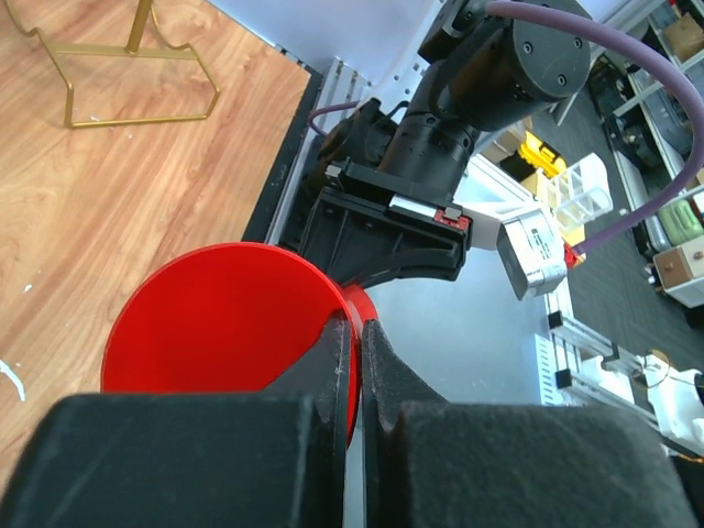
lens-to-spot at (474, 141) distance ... 0.294 m
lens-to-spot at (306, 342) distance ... 0.171 m
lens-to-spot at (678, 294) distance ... 3.299 m
